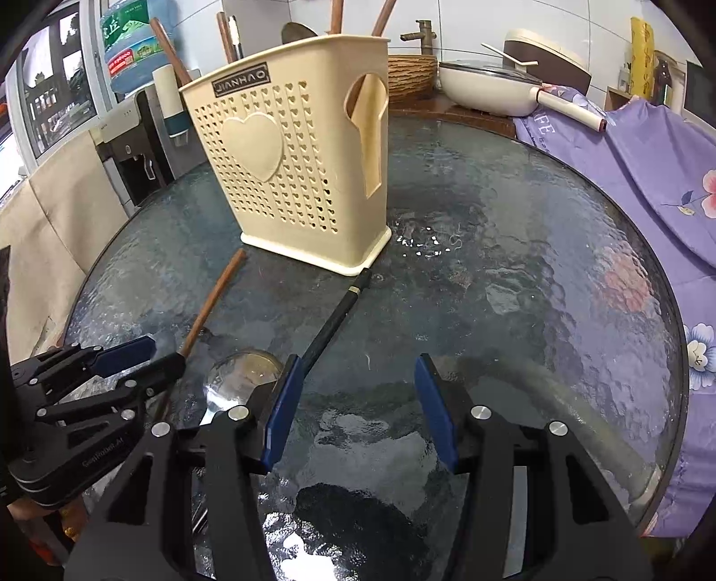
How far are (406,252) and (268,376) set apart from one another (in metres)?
0.14

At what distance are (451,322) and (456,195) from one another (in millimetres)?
166

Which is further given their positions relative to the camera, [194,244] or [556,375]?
[194,244]

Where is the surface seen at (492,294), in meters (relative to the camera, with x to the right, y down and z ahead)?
(0.096, 0.004, 0.180)

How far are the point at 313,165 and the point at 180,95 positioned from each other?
777mm

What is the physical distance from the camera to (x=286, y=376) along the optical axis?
97 mm

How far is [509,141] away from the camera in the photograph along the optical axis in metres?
0.41

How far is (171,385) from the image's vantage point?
0.15 meters

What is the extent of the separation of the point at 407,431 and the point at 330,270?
12.9 cm

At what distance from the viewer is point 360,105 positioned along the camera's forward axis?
124 millimetres

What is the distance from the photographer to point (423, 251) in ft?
0.71

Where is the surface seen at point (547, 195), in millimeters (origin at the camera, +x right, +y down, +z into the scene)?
(235, -116, 268)

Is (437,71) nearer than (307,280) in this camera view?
No

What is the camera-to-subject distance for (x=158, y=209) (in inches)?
13.97

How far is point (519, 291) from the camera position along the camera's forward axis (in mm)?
179

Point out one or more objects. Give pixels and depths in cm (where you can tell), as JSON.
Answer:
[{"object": "black chopstick", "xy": [331, 322], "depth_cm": 17.4}, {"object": "purple flowered cloth", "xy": [649, 157]}, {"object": "white pan", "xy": [488, 85], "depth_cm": 45.1}]

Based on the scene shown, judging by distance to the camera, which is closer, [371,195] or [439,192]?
[371,195]

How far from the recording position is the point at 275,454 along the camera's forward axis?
6.9 centimetres
